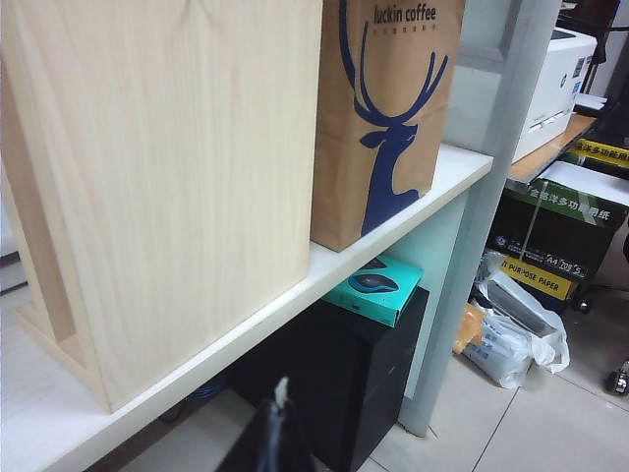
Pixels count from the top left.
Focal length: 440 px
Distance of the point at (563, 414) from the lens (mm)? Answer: Approx. 1246 mm
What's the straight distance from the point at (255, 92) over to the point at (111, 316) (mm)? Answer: Approx. 157 mm
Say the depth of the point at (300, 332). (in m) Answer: Approx. 0.913 m
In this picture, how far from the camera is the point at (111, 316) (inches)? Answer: Approx. 9.9 in
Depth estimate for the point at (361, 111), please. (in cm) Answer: Approx. 39.9 cm
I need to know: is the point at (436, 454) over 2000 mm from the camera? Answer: Nope
